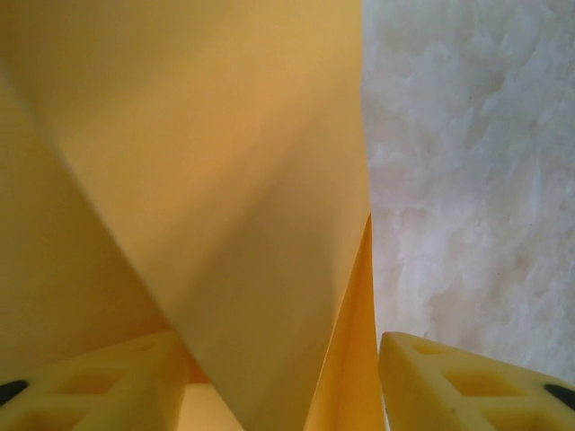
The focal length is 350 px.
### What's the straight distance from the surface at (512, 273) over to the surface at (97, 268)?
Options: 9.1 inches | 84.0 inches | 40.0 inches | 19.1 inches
9.1 inches

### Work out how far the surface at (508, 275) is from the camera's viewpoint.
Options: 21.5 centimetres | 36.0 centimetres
21.5 centimetres

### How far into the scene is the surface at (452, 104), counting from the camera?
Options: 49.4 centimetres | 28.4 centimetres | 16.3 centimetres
16.3 centimetres

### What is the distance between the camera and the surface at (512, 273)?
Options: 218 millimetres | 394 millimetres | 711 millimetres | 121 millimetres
218 millimetres

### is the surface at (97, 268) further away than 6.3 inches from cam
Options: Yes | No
No

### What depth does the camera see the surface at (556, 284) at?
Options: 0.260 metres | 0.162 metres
0.260 metres

